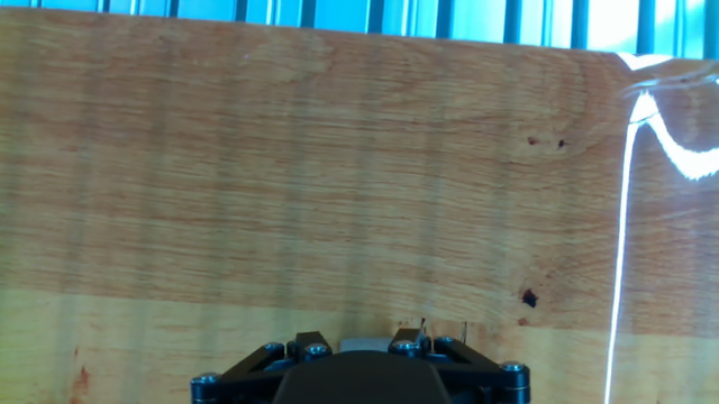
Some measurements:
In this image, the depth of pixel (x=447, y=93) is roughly 0.297 metres.
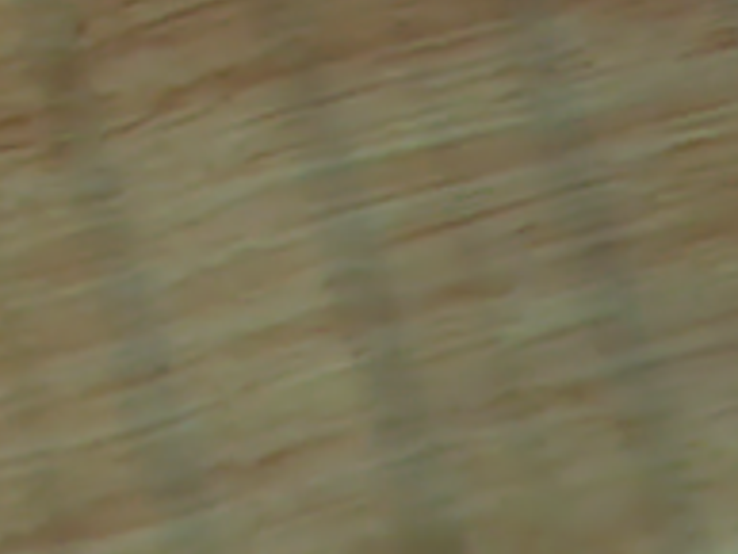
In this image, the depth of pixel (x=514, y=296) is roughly 0.298 metres.
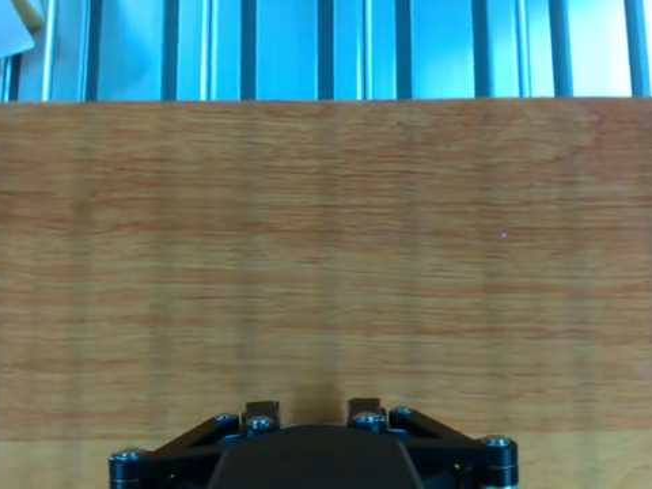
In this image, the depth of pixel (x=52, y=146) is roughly 0.307 metres.
